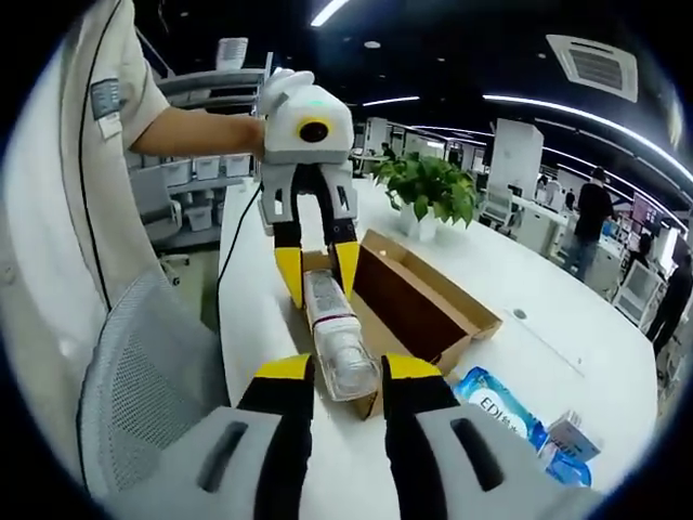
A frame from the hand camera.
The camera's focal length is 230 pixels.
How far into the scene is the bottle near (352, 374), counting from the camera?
9.6 centimetres
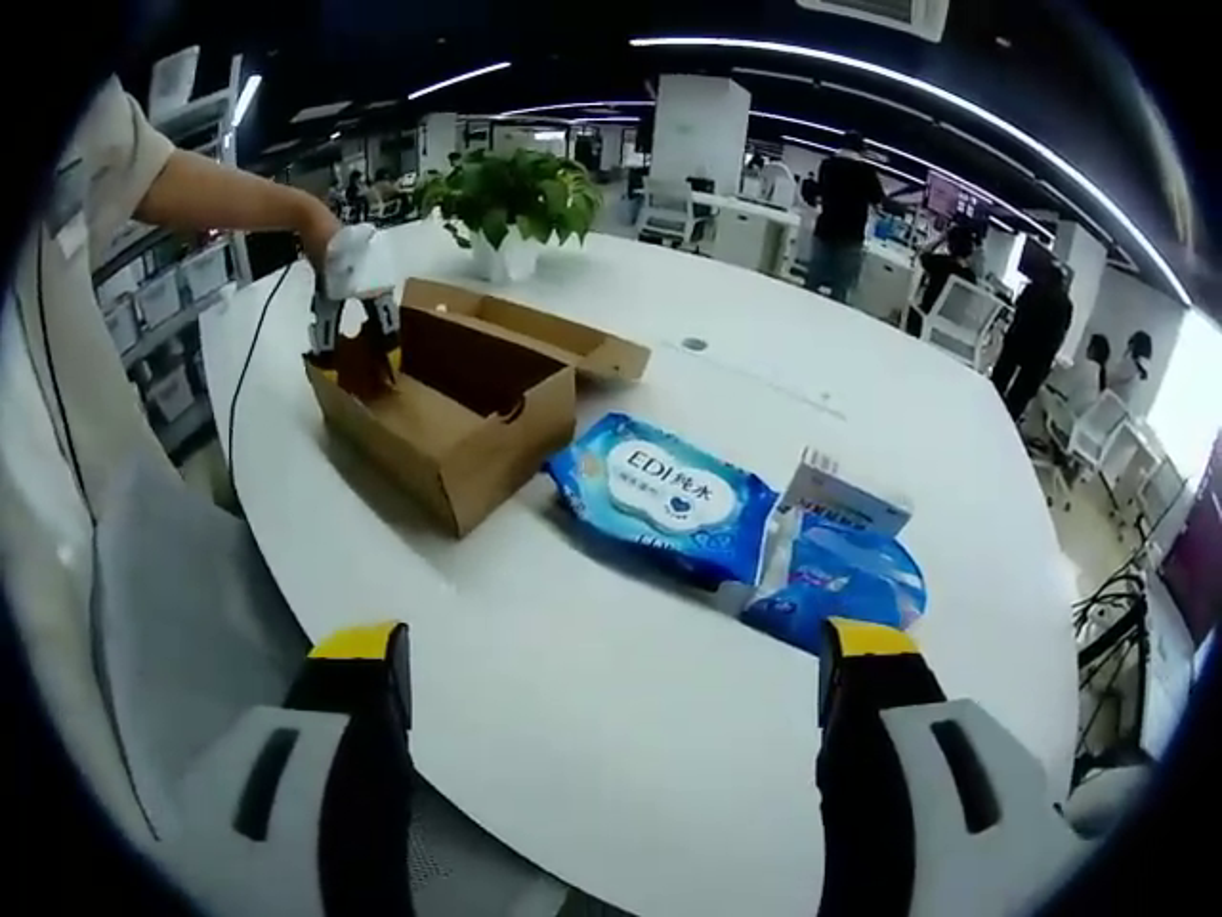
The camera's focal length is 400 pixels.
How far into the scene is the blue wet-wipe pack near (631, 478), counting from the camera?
32.1 centimetres
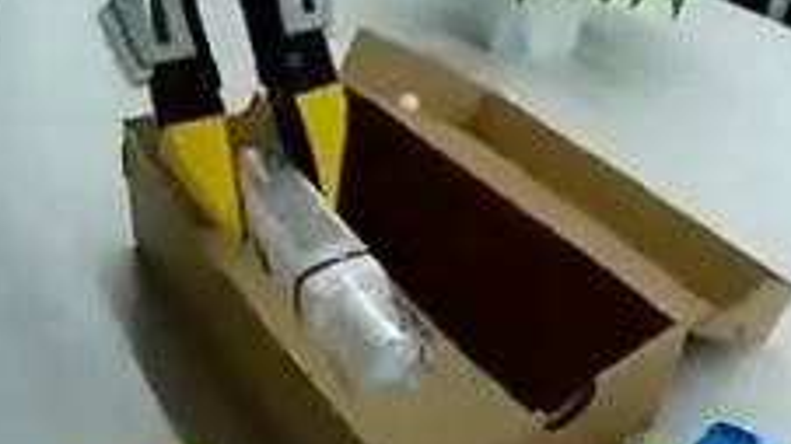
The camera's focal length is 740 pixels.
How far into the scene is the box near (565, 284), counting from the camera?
35.5 centimetres
